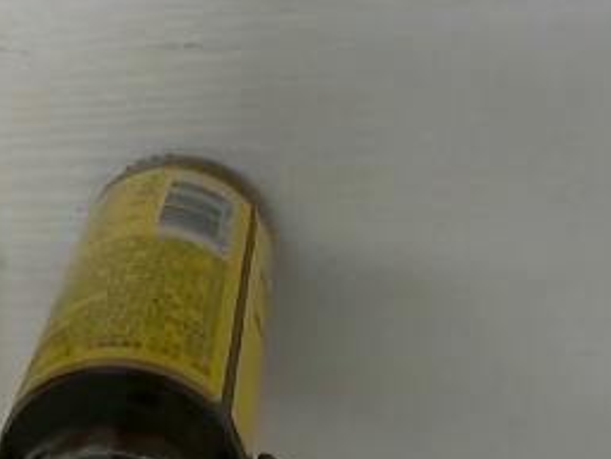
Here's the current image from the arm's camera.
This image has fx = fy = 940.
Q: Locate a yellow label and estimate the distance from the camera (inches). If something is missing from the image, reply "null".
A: (x=146, y=290), 6.0in
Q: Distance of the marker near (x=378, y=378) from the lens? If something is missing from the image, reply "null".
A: null
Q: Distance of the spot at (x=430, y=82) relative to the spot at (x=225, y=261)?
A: They're about 2.7in apart.
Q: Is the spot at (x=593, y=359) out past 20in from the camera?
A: No.
